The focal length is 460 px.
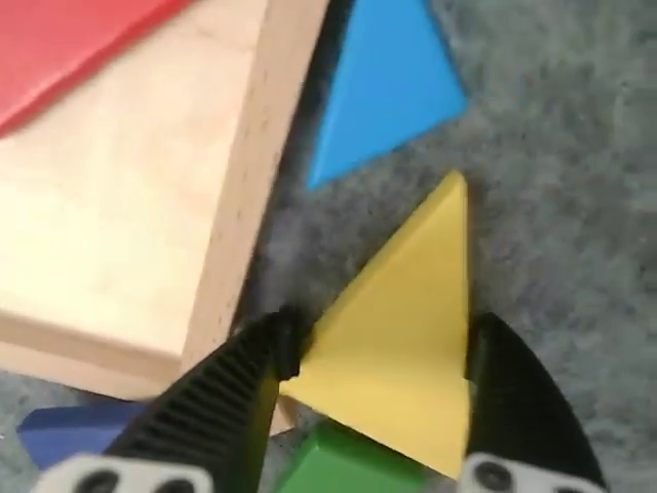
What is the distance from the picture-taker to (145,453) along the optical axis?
7.8cm

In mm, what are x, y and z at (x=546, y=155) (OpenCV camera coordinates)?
(45, -17, 95)

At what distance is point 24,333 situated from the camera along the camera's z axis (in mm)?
115

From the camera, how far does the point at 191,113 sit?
0.092 metres

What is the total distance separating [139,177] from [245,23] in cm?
3.9

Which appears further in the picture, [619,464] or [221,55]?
[619,464]

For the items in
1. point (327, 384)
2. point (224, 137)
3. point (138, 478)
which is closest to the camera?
point (138, 478)

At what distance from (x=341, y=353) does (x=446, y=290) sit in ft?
0.097

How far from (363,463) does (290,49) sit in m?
0.107

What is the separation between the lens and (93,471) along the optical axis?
7.1cm

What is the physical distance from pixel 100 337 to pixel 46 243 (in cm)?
2.7

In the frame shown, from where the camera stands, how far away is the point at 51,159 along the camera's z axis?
0.322ft

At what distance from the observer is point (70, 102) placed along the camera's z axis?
0.092 meters

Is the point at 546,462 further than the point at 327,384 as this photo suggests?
No

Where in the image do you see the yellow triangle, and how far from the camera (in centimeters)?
[411, 350], 11.1 centimeters

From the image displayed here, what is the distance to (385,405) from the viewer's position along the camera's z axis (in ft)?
0.390

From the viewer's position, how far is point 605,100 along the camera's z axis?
89mm

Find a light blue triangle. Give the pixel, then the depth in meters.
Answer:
[385,86], 0.081 meters

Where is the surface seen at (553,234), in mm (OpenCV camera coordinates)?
(51, -1, 104)
